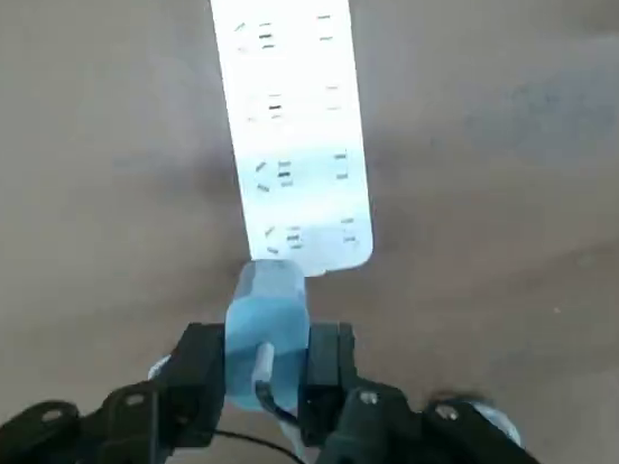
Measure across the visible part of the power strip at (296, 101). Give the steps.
Physical span ≈ 8.1 cm
Opposite edges: (226, 110), (358, 95)
Apparent span = √((358 - 226)² + (110 - 95)²) = 133 px
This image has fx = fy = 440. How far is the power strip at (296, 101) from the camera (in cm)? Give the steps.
Distance from the camera = focal length · physical span / apparent span = 440 · 8.1 / 133 = 26.8 cm
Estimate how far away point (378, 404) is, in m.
0.101
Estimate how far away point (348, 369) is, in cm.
11.7
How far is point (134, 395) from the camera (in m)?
0.099
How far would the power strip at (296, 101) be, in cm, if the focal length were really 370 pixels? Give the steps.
Distance from the camera = focal length · physical span / apparent span = 370 · 8.1 / 133 = 22.5 cm
